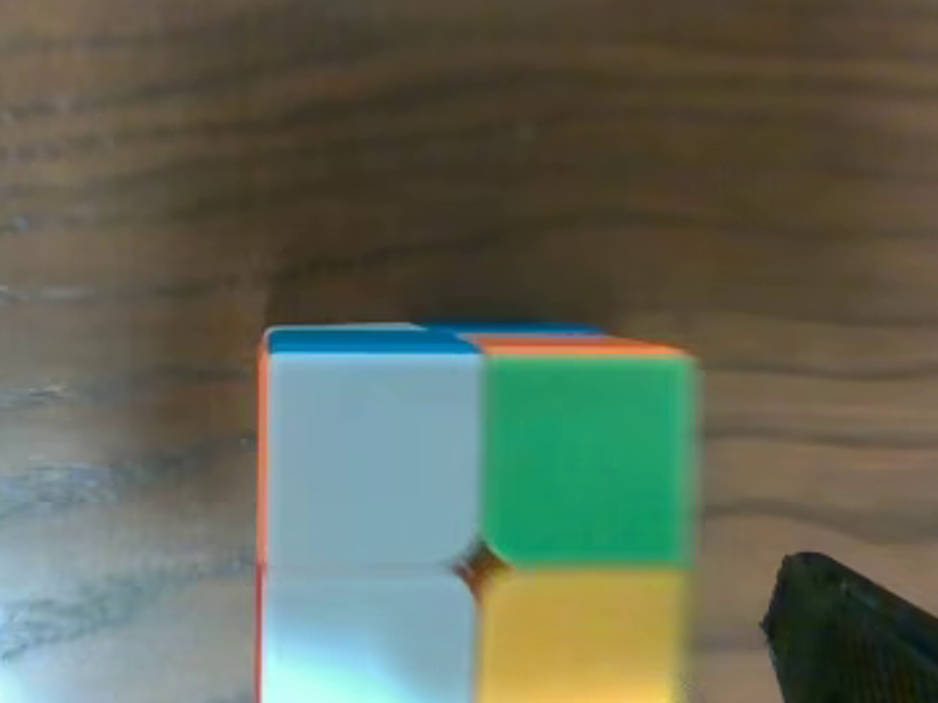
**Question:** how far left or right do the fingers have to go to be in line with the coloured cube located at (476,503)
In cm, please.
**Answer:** right 1.3 centimeters

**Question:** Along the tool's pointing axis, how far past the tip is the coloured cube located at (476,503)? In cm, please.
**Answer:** 0.6 centimeters

